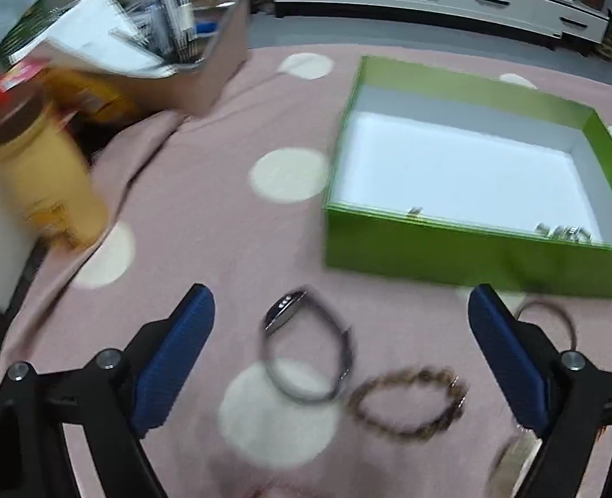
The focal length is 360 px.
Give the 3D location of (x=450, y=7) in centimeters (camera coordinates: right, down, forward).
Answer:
(74.0, -122.8, 141.7)

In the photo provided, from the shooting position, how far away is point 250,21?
154.4cm

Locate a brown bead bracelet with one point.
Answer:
[407, 402]

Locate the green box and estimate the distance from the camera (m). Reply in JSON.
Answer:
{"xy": [491, 260], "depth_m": 0.214}

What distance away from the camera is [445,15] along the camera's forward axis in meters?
1.474

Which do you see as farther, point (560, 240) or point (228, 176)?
point (228, 176)

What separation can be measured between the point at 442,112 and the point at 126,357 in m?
0.370

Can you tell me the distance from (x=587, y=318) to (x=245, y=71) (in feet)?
1.584

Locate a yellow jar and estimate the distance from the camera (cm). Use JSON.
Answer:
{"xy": [42, 170], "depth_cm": 20.6}

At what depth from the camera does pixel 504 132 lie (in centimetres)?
34.1

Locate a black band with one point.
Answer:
(308, 353)

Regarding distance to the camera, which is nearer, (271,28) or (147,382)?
(147,382)

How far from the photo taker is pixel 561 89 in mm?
424

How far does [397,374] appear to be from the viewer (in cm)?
21.6

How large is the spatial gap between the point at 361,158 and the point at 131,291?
238 millimetres

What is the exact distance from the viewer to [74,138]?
1.024 feet

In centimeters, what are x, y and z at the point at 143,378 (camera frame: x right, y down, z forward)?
(-3.7, 3.1, 7.2)

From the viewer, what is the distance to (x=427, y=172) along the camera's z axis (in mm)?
319

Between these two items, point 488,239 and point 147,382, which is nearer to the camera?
point 147,382

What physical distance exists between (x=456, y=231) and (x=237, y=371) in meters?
0.164

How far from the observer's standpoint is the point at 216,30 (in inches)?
13.22
